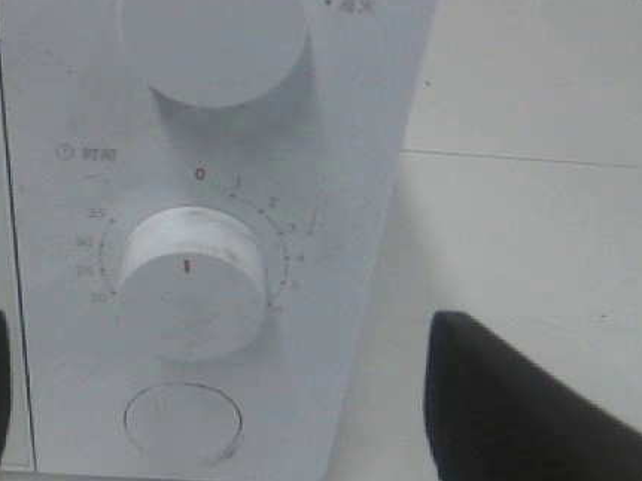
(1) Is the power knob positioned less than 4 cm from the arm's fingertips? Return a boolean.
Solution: False
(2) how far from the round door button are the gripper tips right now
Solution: Around 11.9 cm
